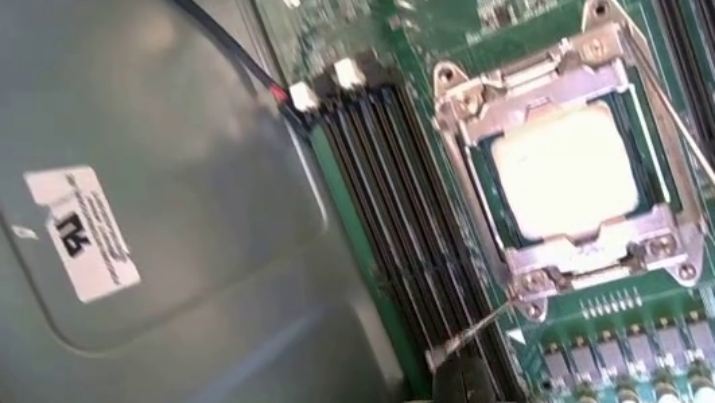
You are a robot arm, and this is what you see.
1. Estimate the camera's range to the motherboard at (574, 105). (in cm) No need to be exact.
Somewhere near 18 centimetres.
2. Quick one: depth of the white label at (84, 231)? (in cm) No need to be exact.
It's roughly 12 centimetres from the lens.
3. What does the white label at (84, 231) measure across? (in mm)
About 15 millimetres, judging by the image.
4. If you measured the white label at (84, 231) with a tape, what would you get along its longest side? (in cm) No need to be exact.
About 3 centimetres, I think.
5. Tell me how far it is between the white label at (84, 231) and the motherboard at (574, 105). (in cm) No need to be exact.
Best guess: 15 centimetres.
